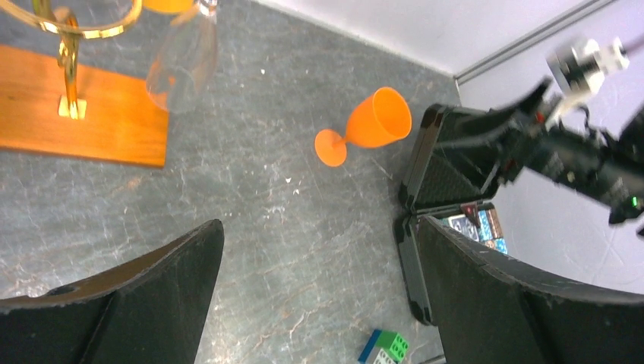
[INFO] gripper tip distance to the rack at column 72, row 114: 399 mm
